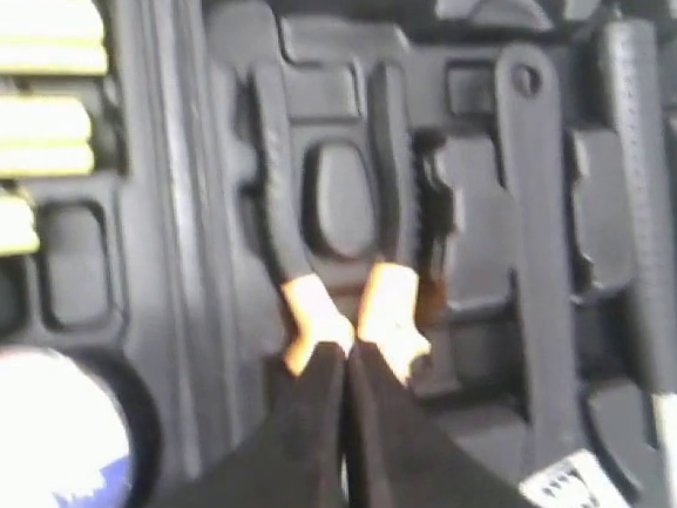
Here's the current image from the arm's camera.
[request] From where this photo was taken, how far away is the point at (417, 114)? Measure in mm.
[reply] about 193 millimeters
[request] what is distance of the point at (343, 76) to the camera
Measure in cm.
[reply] about 18.5 centimeters
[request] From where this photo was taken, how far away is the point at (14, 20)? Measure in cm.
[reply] about 14.6 centimeters
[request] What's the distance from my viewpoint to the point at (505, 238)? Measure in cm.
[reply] about 18.1 centimeters
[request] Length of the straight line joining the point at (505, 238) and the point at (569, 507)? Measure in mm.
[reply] about 87 millimeters
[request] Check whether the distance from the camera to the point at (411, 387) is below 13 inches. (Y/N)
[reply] Y
